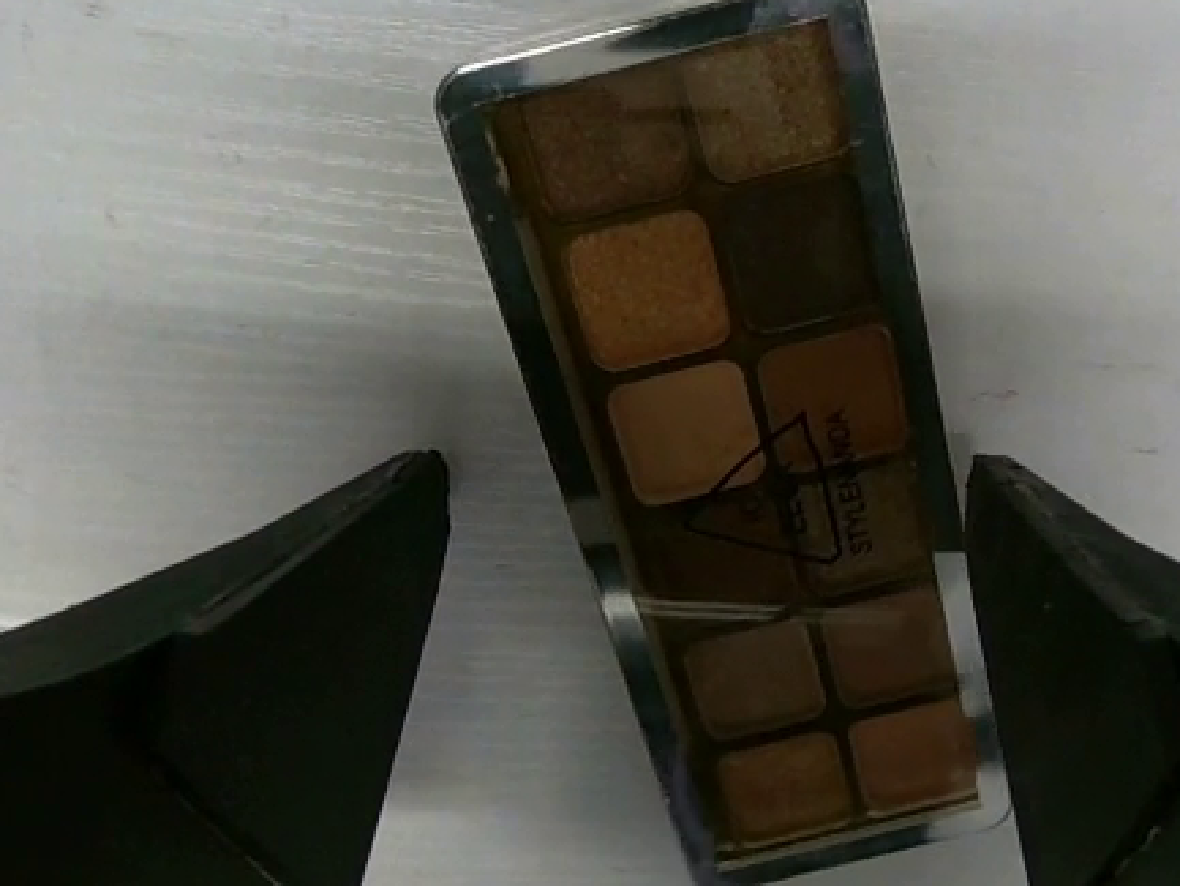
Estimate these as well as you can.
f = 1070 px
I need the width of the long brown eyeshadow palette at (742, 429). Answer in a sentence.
To grasp the long brown eyeshadow palette at (742, 429), the gripper must open about 0.053 m.
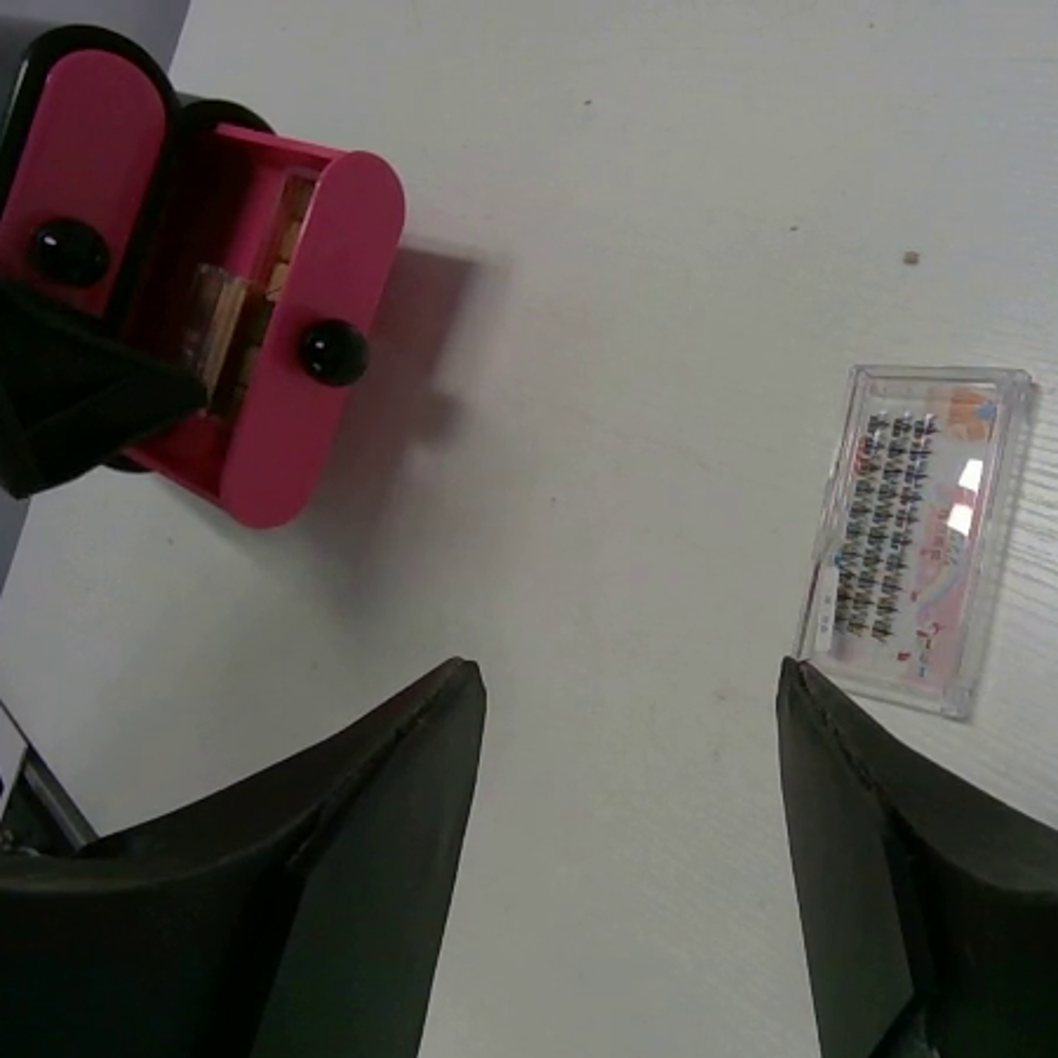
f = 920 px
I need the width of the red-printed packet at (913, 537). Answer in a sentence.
To grasp the red-printed packet at (913, 537), the gripper must open about 0.067 m.
